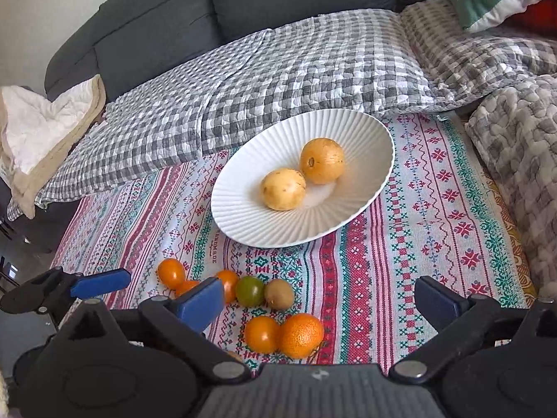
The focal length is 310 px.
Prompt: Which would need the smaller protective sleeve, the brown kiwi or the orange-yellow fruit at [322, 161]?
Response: the brown kiwi

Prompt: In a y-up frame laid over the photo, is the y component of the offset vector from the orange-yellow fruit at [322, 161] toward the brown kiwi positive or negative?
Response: negative

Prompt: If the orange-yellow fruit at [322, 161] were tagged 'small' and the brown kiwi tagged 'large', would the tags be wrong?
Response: yes

